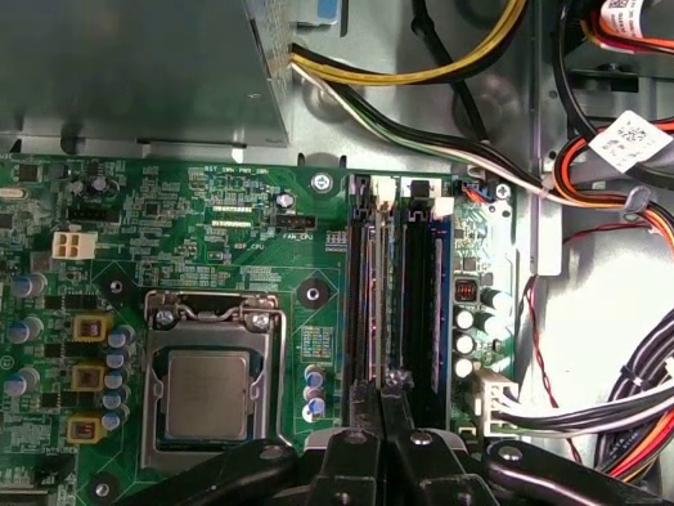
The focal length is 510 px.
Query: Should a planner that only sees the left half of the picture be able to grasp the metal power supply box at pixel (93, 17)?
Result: Yes.
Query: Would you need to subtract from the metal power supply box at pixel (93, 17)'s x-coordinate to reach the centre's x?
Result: No.
